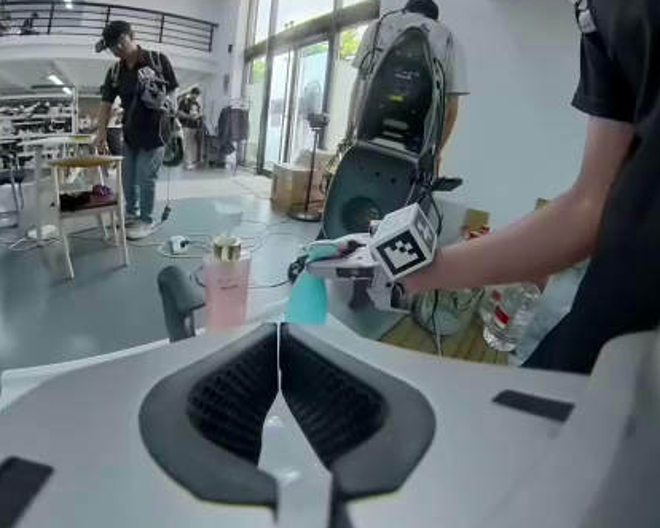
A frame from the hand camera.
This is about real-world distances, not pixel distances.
> What is the distance between the spot at pixel (340, 114) and the spot at pixel (265, 204), measured point to point?
1.71 m
> In this picture, how far from the camera is the spot at pixel (340, 114)?
3.01 m
> How far into the scene is the spot at pixel (88, 15), counting from the camera?
1.59 m
> Which is nearer to us in this shot, the spot at pixel (308, 160) or the spot at pixel (455, 319)?
The spot at pixel (455, 319)
> Check: the spot at pixel (471, 27) nearer than 3 m to camera? Yes or no?
Yes
> What distance is the spot at pixel (265, 204) from the camera at?
2.89 m
> Can you estimate how far the spot at pixel (227, 96) is from the spot at pixel (455, 319)?
5.56 m
